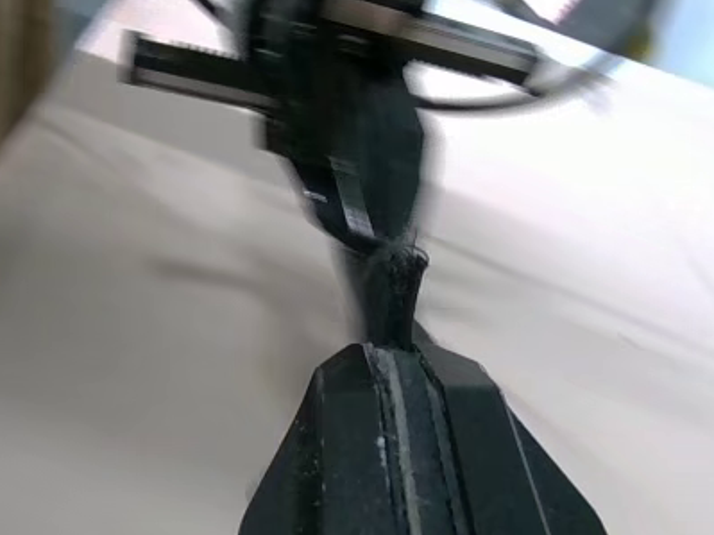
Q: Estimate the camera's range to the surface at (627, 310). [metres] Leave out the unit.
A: 0.373
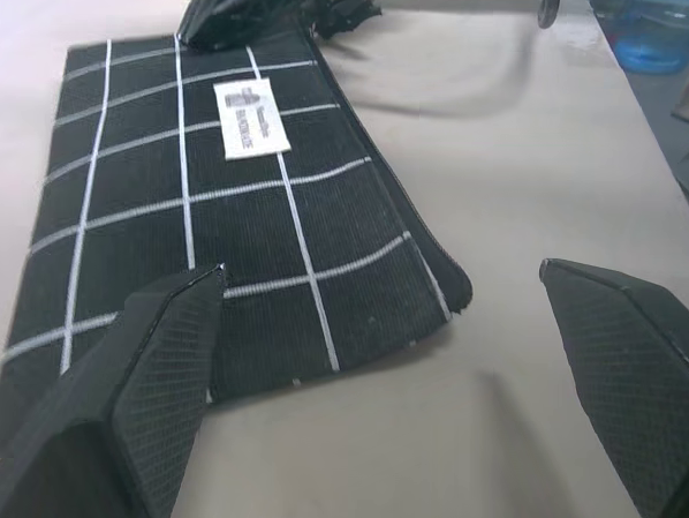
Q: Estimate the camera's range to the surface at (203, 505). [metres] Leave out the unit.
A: 0.109
